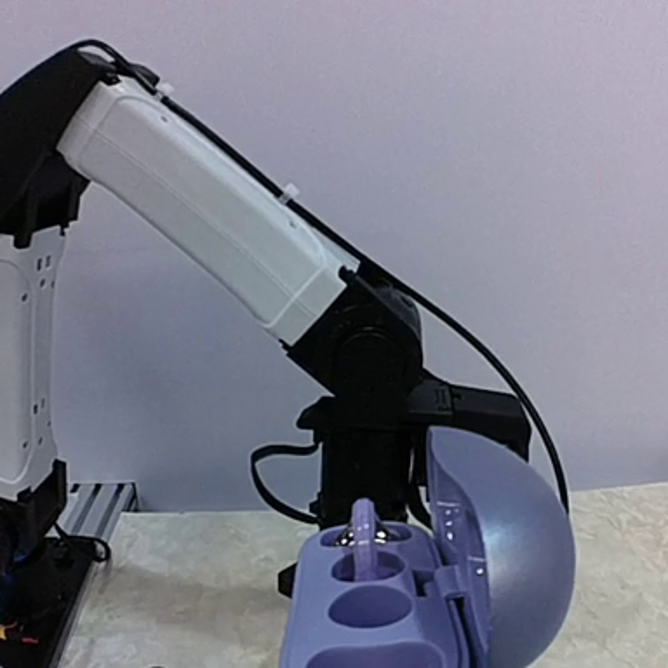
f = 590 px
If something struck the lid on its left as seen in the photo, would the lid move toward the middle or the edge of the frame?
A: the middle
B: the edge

B

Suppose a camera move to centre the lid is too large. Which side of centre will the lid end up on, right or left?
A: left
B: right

A

